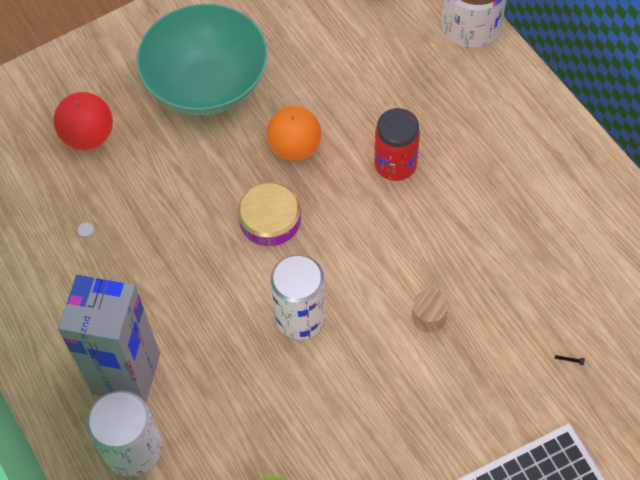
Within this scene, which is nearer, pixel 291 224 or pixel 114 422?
pixel 114 422

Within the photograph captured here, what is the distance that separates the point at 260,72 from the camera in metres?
1.691

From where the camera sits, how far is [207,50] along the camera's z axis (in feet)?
5.778

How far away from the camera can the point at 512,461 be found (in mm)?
1446

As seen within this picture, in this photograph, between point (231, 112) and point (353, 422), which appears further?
point (231, 112)

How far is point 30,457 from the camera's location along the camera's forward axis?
4.544 feet

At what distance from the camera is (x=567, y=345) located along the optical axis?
1535 mm

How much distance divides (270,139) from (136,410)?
1.458ft

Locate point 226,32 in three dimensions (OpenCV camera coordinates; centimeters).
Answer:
(-13.8, -30.5, 174.9)

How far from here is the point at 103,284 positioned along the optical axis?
1.363 meters

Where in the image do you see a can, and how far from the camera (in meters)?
(298, 296), 1.442 meters

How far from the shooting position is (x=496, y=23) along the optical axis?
172.6 centimetres

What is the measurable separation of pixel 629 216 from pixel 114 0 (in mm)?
1674

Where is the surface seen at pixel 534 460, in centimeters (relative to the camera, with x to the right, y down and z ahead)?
(26.2, 26.9, 144.9)

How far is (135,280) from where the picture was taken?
1594 mm

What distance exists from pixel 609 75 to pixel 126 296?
95.2 cm

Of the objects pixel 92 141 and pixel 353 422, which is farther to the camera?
pixel 92 141

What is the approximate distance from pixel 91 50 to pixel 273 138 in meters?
0.345
